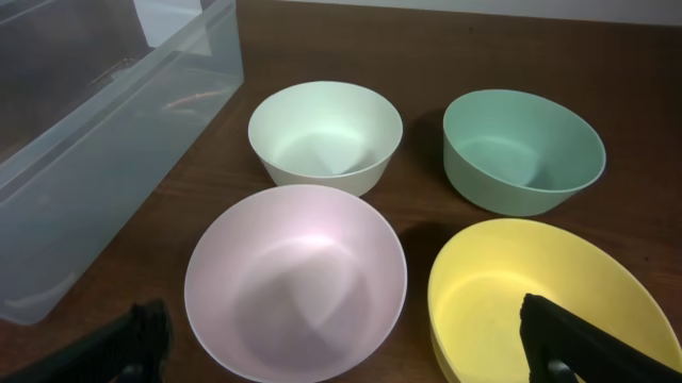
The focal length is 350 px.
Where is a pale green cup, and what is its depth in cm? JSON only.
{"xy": [524, 154], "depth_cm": 31.9}
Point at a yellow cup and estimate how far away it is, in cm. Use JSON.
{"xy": [507, 259], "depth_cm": 23.0}
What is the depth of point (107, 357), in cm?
7.1
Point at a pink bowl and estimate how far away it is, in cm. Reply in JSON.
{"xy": [296, 278], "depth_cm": 23.7}
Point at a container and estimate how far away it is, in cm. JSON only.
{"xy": [325, 127], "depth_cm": 33.2}
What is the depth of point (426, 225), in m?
0.269
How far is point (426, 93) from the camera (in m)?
0.391
